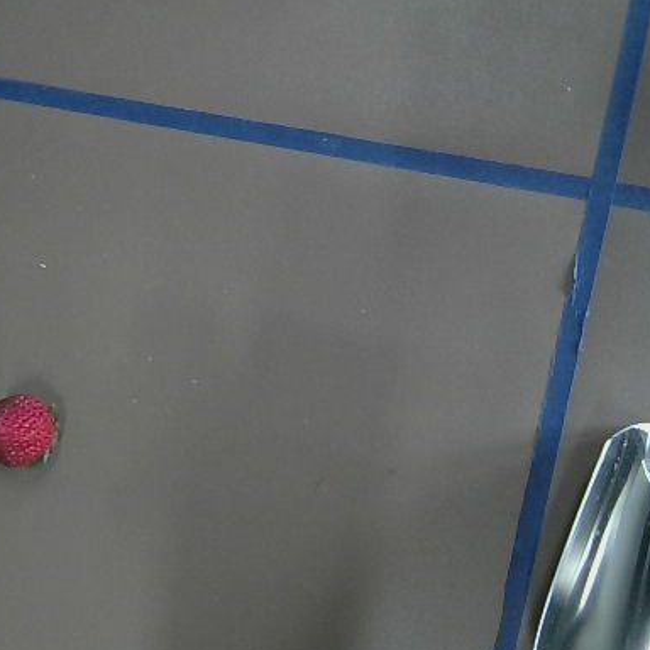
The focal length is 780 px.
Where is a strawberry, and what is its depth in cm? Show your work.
Pixel: (19, 427)
Opposite edges: (19, 395), (19, 466)
Span in pixels = 466 - 395 = 71 px
Real span ≈ 3.1 cm
Depth = focal length × real span / span in pixels = 780 × 3.1 / 71 = 34.1 cm
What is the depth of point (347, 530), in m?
0.34
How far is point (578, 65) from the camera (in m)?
0.34
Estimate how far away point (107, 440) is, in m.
0.36
